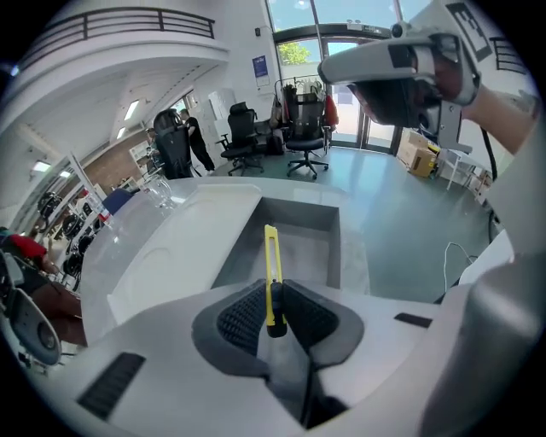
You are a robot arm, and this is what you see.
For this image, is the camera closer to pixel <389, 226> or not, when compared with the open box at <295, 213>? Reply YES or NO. NO
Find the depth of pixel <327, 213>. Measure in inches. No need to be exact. 7 inches
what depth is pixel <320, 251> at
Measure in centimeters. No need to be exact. 19 centimeters
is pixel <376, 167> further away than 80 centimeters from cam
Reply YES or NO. YES
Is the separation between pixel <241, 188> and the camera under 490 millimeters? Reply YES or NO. YES
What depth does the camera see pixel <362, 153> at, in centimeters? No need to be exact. 234 centimeters
